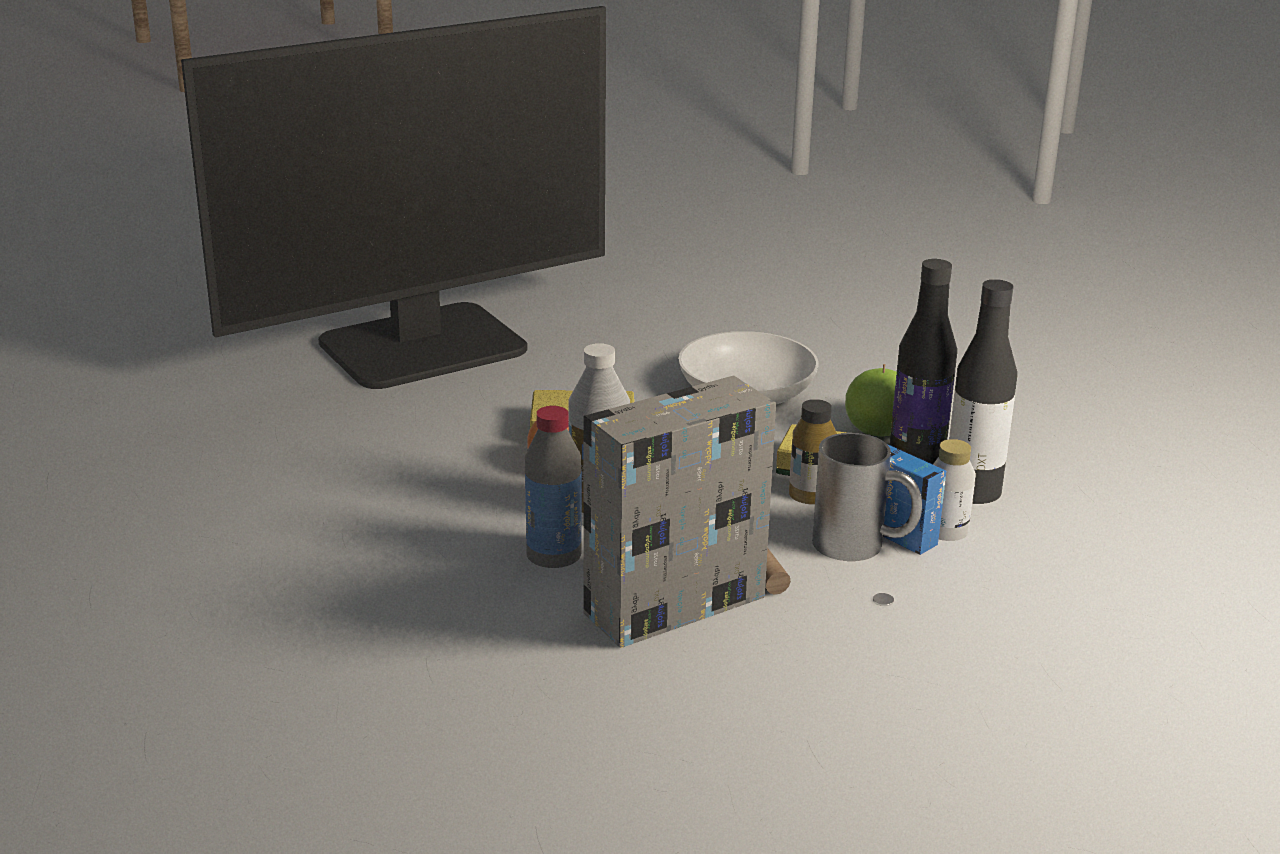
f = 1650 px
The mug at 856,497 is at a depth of 1.56 m.
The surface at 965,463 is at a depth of 1.60 m.
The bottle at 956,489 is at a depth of 1.60 m.
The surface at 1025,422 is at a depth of 1.86 m.
